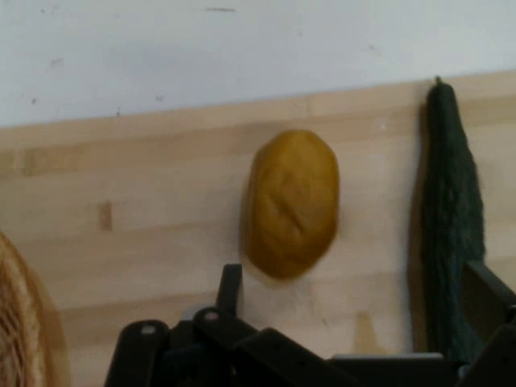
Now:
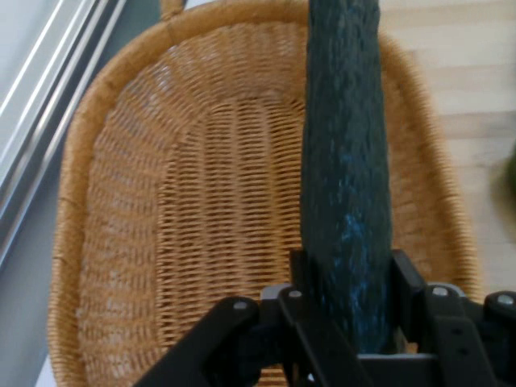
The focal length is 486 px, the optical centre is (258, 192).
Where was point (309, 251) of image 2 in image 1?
moved
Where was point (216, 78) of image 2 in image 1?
out of view
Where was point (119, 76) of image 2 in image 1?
out of view
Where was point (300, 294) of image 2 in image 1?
on the gripper
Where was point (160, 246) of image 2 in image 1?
out of view
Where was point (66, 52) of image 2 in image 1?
out of view
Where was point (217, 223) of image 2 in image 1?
out of view
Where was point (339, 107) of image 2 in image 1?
moved
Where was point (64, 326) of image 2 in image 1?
out of view
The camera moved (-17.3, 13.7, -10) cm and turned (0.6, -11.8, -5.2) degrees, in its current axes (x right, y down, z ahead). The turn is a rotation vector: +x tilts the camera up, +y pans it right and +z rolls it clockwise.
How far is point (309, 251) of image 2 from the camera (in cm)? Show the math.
Match in image 1: it moved, so can't triangulate
Depth ~ 16.6 cm
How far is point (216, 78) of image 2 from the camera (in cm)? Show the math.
Match in image 1: out of view, so can't triangulate
Depth ~ 44.6 cm
